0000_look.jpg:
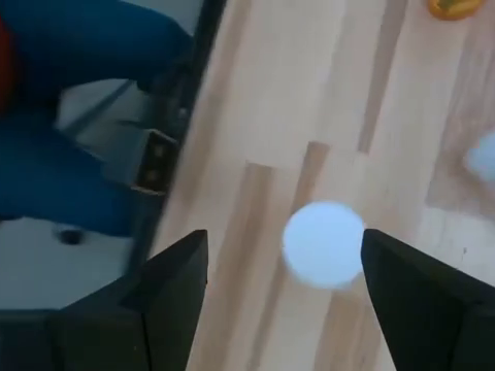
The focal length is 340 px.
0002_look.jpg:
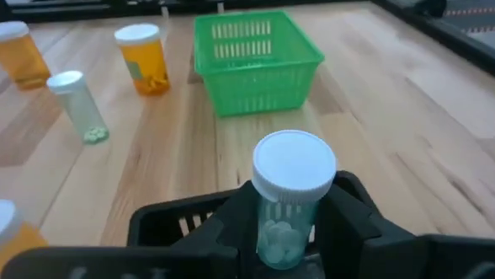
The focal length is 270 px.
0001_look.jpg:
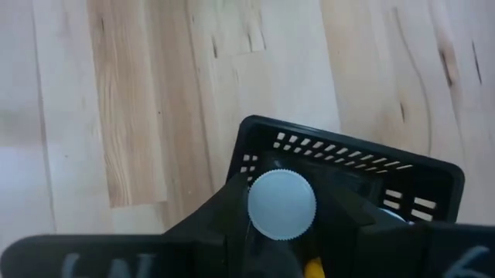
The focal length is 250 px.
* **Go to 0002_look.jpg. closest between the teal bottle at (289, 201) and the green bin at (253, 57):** teal bottle
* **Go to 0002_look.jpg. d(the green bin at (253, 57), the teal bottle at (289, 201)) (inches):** 12.2
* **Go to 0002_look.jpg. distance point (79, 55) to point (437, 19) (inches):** 21.8
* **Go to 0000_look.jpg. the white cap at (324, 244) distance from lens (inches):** 6.4
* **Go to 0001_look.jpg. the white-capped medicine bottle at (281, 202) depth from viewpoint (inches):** 3.6
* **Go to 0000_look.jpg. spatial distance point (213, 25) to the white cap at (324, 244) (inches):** 7.9
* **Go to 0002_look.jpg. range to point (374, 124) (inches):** 10.1
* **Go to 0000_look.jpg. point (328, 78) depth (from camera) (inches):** 9.4
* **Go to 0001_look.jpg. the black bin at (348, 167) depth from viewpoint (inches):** 6.7
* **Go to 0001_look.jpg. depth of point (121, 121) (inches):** 7.4
